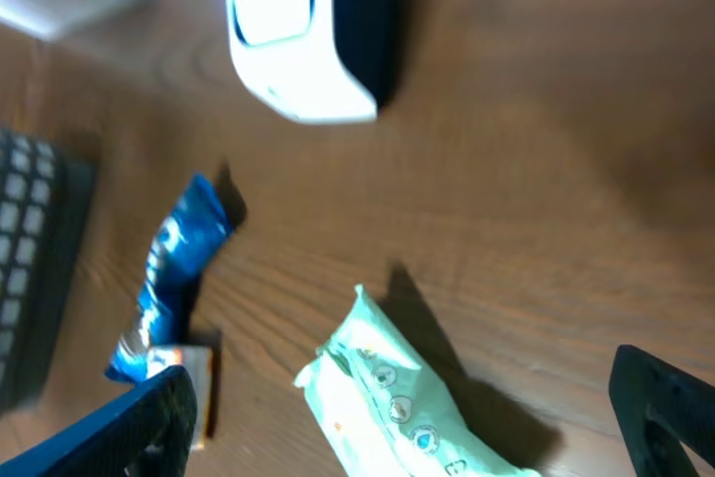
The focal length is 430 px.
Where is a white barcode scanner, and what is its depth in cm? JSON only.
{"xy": [313, 47], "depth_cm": 22.2}
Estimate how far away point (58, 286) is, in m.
0.515
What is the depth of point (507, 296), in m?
0.204
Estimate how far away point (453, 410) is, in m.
0.197
